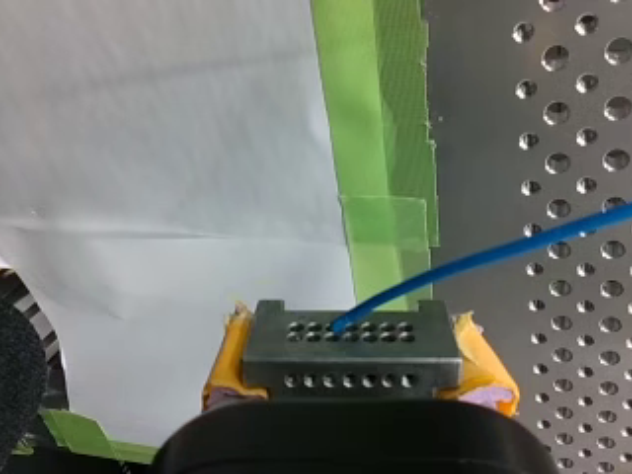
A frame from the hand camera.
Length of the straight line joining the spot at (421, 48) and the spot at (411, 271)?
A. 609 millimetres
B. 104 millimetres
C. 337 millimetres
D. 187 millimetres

B

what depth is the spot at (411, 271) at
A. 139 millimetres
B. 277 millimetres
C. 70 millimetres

B

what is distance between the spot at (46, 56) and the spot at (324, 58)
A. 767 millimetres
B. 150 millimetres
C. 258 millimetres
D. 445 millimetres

B

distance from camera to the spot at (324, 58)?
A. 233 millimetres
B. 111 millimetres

A

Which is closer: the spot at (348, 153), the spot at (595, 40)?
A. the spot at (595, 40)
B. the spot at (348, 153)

A

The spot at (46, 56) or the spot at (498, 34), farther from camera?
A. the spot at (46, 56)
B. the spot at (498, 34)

A

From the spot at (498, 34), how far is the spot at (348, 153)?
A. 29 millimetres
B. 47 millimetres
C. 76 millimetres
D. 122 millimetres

C

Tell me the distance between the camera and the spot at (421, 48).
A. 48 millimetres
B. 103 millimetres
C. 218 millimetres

C

